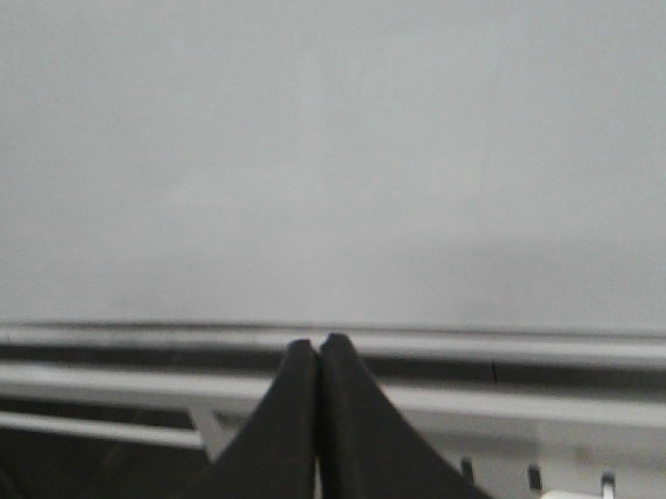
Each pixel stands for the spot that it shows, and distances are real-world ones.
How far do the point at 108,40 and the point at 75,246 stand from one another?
0.475 feet

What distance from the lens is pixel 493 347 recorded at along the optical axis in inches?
12.13

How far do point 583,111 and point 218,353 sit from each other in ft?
0.859

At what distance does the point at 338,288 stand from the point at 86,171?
0.521 feet

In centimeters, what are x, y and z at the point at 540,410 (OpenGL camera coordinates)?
(11.6, -8.9, -33.1)

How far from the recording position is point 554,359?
0.304 m

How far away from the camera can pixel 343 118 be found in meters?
0.263

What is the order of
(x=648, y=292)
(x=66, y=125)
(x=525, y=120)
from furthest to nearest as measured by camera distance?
(x=66, y=125) > (x=648, y=292) > (x=525, y=120)

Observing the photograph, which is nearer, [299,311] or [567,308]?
[567,308]

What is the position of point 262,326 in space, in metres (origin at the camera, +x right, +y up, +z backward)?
(-0.043, -0.047, -0.357)

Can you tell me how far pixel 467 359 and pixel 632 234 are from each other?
0.112 meters

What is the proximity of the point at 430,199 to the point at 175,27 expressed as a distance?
14.3 cm

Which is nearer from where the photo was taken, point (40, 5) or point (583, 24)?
point (583, 24)

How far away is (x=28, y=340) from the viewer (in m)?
0.429

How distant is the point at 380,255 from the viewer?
0.300m

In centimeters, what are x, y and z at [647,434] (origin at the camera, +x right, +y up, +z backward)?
(16.8, -9.9, -31.9)

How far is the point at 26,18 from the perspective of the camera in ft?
0.925

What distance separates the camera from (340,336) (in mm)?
114

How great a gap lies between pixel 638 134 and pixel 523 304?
0.098 meters

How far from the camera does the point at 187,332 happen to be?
0.377m

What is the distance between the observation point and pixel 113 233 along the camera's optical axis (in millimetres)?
349

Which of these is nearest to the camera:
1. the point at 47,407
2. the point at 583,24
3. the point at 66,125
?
the point at 583,24
